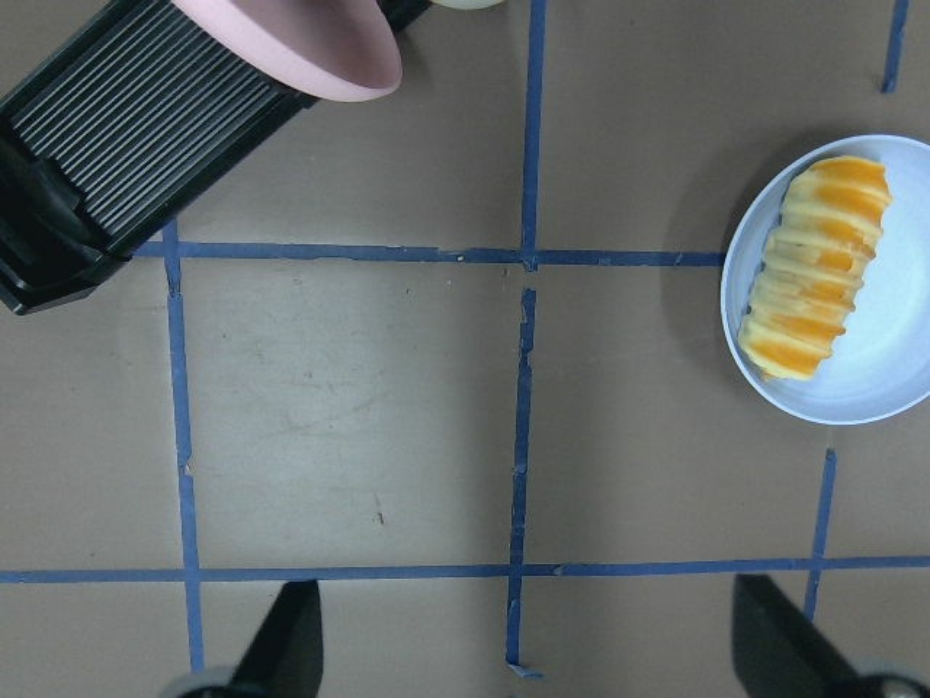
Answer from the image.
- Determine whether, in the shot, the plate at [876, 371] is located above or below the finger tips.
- above
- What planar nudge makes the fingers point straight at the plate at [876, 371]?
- right: 288 millimetres; up: 4 millimetres
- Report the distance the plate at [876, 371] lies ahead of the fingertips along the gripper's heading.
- 345 millimetres
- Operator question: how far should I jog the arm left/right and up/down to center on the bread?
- right: 212 millimetres; up: 89 millimetres
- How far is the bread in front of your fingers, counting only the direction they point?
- 290 millimetres
